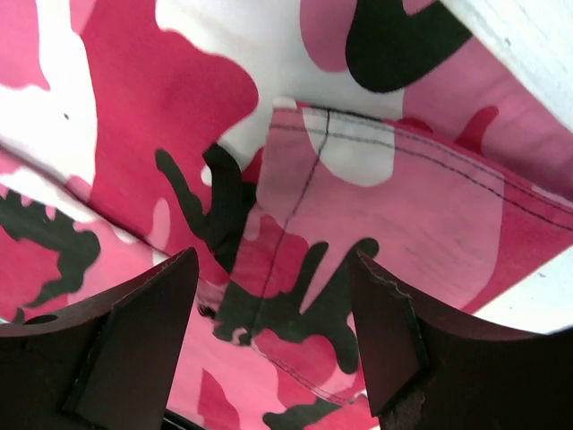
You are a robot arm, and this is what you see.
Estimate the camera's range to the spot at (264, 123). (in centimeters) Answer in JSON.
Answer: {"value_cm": 16.9}
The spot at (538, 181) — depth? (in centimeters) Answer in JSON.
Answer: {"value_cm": 15.9}
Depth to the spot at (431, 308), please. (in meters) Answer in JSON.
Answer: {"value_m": 0.086}
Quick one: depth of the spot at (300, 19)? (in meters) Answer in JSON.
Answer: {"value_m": 0.142}
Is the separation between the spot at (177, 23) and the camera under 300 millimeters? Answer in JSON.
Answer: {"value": true}
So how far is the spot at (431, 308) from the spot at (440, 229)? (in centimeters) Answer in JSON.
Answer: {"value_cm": 10.1}
